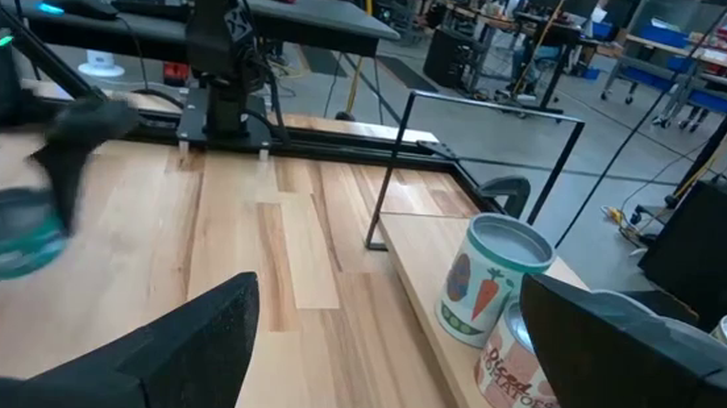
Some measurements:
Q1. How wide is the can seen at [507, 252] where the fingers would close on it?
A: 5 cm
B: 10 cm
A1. A: 5 cm

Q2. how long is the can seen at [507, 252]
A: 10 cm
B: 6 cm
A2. A: 10 cm

